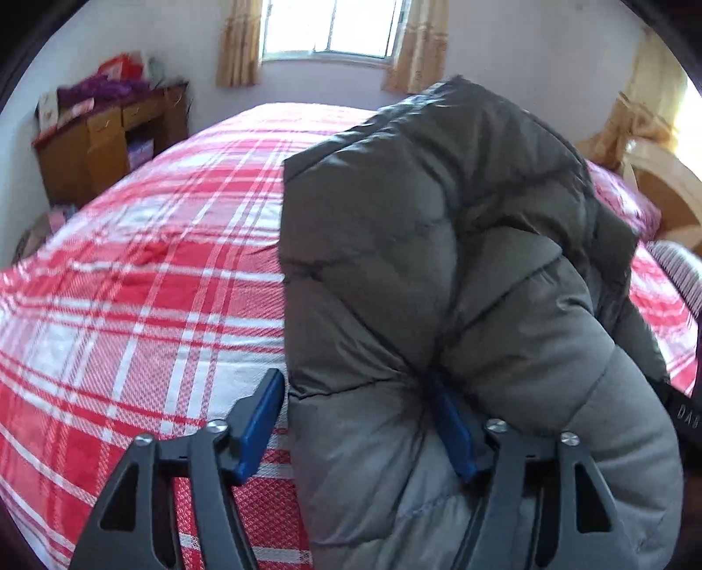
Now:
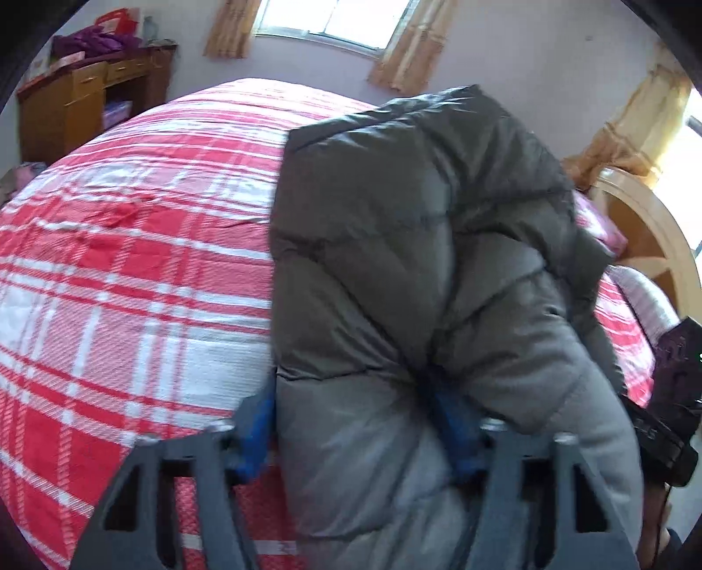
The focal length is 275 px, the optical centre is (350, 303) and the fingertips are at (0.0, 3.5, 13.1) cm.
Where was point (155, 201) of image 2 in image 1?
[181, 236]
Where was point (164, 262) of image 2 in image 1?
[194, 293]
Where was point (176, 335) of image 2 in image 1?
[206, 359]
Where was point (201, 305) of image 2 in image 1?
[230, 330]
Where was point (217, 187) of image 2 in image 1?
[241, 216]
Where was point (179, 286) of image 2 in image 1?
[208, 313]
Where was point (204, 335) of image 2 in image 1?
[232, 357]
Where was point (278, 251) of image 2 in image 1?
[288, 274]
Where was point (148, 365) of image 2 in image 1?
[180, 388]
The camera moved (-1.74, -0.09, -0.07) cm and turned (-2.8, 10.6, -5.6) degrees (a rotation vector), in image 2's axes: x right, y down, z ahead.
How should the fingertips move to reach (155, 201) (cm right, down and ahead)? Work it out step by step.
In image 1: (181, 236)
Lens distortion: too large to triangulate
Estimated depth: about 18.0 cm
Right of the camera: about -16.9 cm
Down from the camera: about -8.9 cm
From the fingertips = (right, down, depth) - fingertips = (-16.9, -8.9, 18.0) - (0.0, 3.5, 13.1) = (-16.9, -12.4, 4.9) cm
Would the fingertips close on that exact spot? no
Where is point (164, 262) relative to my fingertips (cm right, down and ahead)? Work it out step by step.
In image 1: (194, 293)
Lens distortion: too large to triangulate
Estimated depth: about 15.2 cm
Right of the camera: about -12.5 cm
Down from the camera: about -2.8 cm
From the fingertips = (right, down, depth) - fingertips = (-12.5, -2.8, 15.2) - (0.0, 3.5, 13.1) = (-12.5, -6.3, 2.1) cm
Would the fingertips close on that exact spot? no
